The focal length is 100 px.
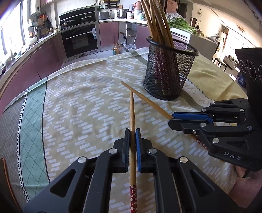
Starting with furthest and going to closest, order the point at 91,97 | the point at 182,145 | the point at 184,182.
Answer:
the point at 91,97 → the point at 182,145 → the point at 184,182

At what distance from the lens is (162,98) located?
0.18m

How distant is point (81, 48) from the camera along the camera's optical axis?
5.787 feet

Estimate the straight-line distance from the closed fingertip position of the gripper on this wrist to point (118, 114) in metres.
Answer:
0.04

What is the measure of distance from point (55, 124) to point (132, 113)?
13.3 centimetres

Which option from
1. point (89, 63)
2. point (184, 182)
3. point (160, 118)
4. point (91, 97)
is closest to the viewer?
point (184, 182)

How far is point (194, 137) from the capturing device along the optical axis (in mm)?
125

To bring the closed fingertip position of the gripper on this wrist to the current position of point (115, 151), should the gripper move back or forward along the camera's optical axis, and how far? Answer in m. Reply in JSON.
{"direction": "back", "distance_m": 0.053}

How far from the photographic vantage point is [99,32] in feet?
5.45

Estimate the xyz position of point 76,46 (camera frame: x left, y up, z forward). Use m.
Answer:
(1.209, 1.285, 1.668)

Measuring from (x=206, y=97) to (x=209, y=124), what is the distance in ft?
0.46

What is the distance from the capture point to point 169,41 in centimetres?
15.0

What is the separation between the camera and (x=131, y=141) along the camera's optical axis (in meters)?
0.11

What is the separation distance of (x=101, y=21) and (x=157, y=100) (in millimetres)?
2288

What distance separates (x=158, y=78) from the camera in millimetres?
156

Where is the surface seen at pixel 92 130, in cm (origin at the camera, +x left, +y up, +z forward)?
(5.7, -3.6, 13.6)

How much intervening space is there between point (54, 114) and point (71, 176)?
5.53 inches

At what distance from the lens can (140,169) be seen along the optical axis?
67mm

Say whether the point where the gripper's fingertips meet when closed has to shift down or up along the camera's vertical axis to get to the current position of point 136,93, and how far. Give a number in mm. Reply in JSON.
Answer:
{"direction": "up", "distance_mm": 57}

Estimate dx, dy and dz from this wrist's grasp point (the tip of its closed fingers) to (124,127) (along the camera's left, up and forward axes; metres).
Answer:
(0.010, 0.004, 0.012)

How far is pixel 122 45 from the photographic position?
4.847ft

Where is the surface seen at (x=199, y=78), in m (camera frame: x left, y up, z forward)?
(-0.196, 0.079, 0.239)

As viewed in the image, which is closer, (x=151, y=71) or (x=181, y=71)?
(x=181, y=71)

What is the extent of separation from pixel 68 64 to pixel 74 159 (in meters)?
2.26

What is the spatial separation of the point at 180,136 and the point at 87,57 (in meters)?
2.31

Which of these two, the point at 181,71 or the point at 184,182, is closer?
the point at 184,182

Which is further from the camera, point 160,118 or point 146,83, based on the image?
point 146,83
